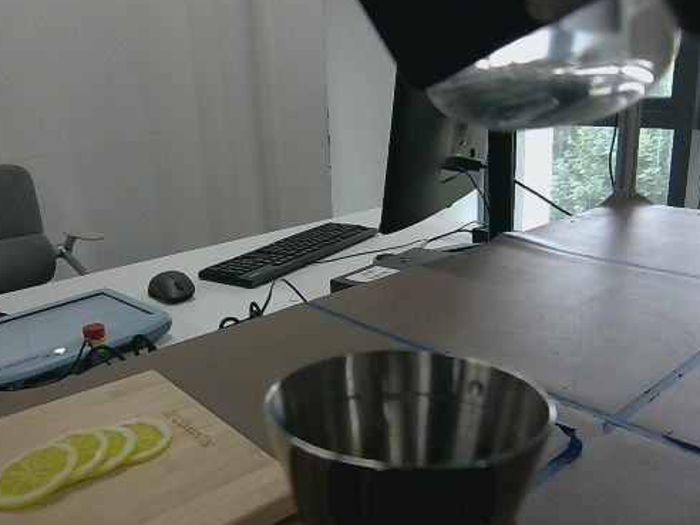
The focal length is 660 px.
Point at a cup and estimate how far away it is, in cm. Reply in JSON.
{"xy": [407, 450], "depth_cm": 18.0}
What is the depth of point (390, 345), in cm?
67.9
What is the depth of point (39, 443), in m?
0.488
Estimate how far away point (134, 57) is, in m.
2.566
